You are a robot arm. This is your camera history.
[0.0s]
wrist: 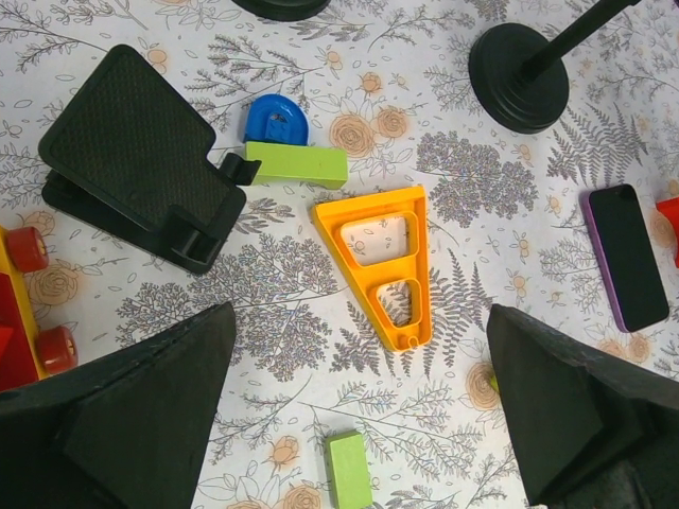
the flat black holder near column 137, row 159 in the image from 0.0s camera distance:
23.0 cm
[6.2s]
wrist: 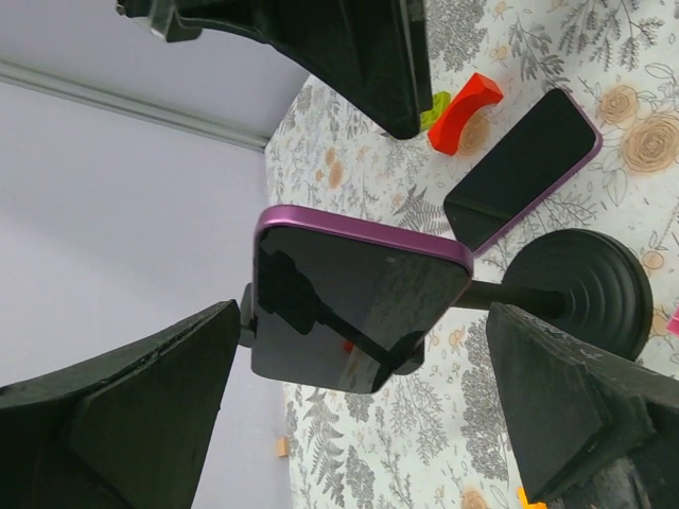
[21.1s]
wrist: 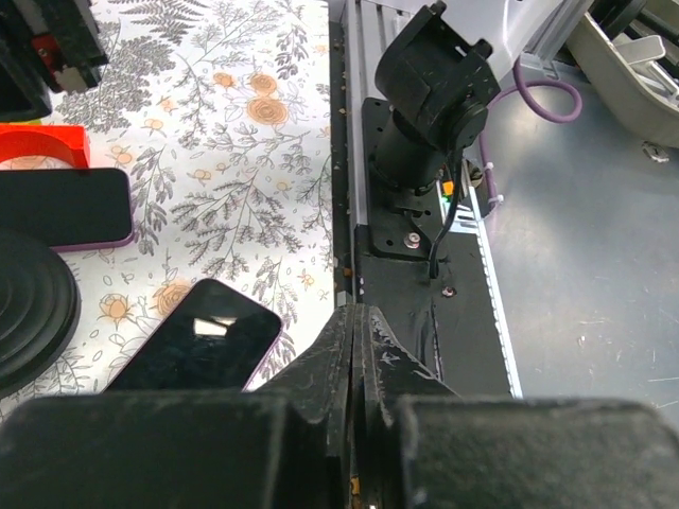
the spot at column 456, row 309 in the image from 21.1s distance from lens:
37.6 cm
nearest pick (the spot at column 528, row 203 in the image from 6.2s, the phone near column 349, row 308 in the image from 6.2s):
the phone near column 349, row 308 in the image from 6.2s
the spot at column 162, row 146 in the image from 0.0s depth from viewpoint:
23.8 cm
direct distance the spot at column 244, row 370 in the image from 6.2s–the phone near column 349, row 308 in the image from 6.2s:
59.2 cm
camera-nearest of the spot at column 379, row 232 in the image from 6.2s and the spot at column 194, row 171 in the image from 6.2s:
the spot at column 379, row 232 in the image from 6.2s
